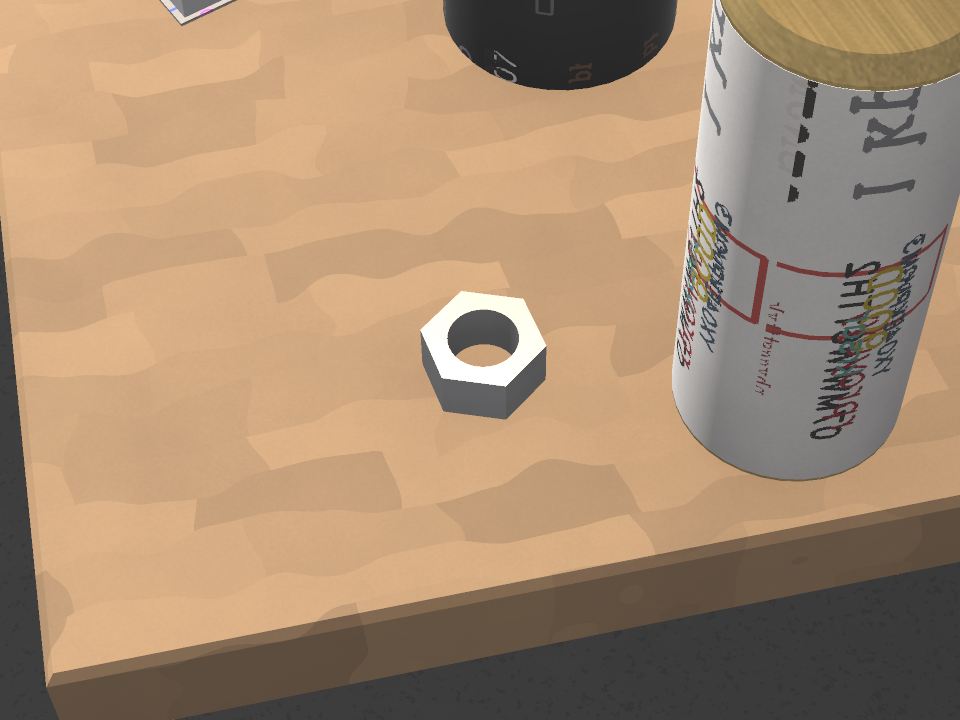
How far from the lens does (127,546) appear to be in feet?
1.45

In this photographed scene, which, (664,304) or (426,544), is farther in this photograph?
(664,304)

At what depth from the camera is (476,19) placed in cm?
50.9

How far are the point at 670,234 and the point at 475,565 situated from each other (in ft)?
0.35

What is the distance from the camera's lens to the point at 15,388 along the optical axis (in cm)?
136.1

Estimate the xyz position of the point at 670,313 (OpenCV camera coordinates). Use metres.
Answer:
(0.046, -0.011, 0.480)

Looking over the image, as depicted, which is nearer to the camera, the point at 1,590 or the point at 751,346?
the point at 751,346

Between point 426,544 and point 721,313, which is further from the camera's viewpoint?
point 426,544

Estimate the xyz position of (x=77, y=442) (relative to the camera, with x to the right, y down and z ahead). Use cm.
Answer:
(-9.3, 1.9, 46.0)

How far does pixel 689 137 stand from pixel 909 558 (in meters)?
0.12

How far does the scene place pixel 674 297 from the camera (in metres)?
0.48

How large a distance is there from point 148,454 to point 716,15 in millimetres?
174

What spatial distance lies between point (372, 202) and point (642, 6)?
0.277ft

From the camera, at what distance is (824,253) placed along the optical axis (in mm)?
382

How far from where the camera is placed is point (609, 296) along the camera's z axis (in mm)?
483

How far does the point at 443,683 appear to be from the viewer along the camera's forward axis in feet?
4.01

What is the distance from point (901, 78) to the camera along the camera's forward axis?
345 mm
